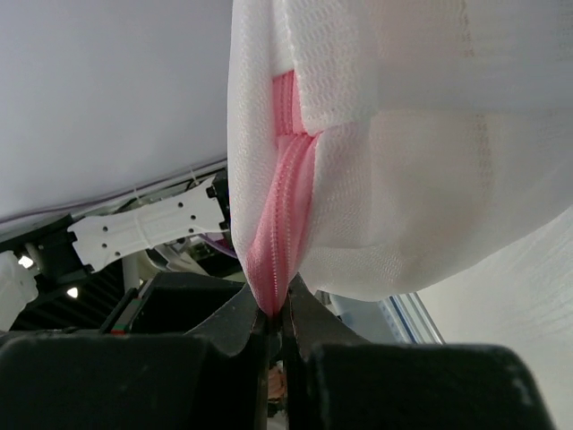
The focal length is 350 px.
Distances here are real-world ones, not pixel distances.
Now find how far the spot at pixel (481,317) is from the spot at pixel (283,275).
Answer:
Approx. 191 mm
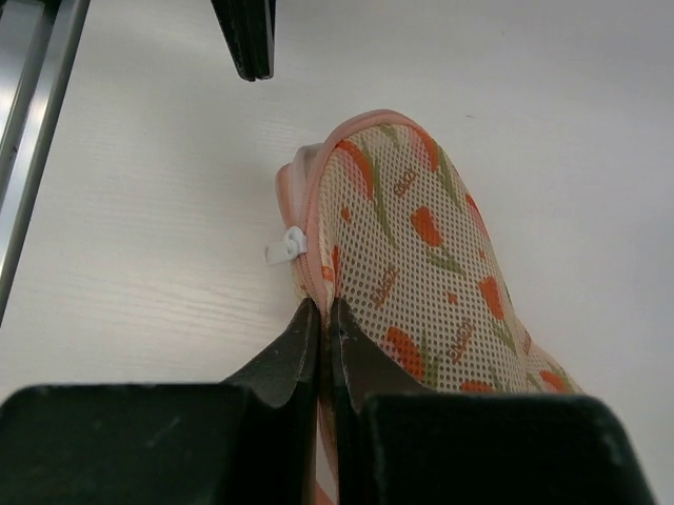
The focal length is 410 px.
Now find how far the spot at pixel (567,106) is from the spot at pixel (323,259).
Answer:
Approx. 290 mm
